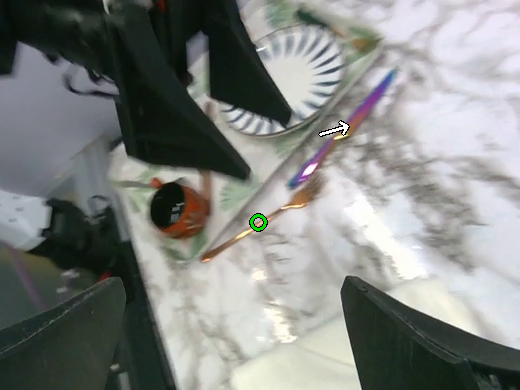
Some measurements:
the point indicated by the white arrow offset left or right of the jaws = 14.6 cm to the right
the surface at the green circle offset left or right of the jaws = 2.4 cm to the right
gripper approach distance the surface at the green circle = 28.1 cm
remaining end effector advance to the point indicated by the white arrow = 36.8 cm
